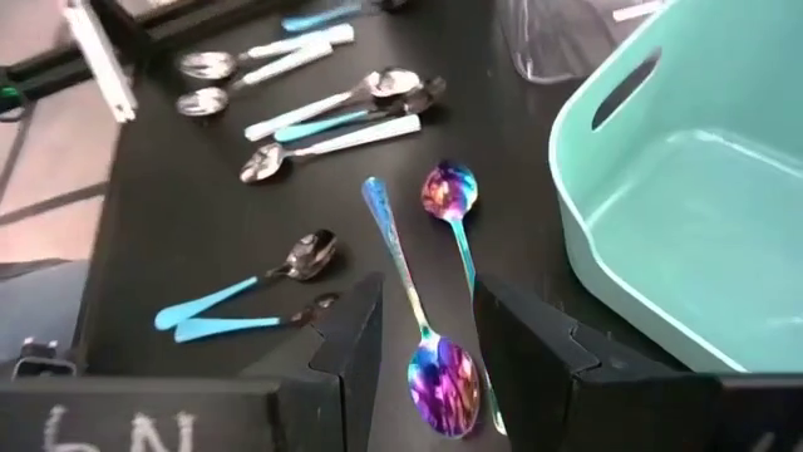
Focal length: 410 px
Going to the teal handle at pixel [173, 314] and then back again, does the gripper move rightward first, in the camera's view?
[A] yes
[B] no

B

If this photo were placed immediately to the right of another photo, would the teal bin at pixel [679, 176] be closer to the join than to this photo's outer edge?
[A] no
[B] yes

A

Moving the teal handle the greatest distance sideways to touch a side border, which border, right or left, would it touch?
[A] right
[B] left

A

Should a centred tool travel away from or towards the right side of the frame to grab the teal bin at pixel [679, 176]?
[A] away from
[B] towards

B

